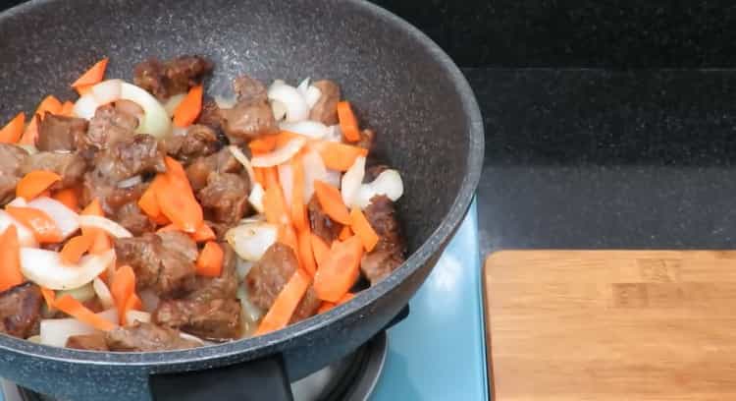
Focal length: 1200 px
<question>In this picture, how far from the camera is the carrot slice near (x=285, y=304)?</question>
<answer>about 69.2 cm</answer>
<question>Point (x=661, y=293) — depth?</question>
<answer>about 84.0 cm</answer>
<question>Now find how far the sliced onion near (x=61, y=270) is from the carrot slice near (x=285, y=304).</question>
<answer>about 13.1 cm</answer>
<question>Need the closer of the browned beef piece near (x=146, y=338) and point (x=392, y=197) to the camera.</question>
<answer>the browned beef piece near (x=146, y=338)</answer>
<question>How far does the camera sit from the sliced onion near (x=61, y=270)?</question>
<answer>about 69.4 cm</answer>
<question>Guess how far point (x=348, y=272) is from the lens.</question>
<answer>about 72.0 cm</answer>
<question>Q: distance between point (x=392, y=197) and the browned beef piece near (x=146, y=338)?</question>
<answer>about 20.1 cm</answer>
